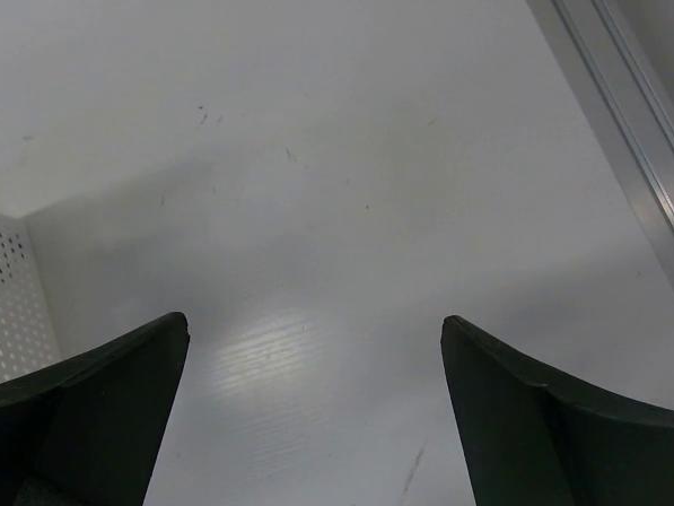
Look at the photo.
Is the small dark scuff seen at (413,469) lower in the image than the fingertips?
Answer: Yes.
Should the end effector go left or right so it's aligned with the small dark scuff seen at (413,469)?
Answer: From what I can see, right.
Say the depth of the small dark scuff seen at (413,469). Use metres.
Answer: I'd estimate 0.327 metres.
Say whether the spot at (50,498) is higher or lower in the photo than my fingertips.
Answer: The spot at (50,498) is lower in the photo.
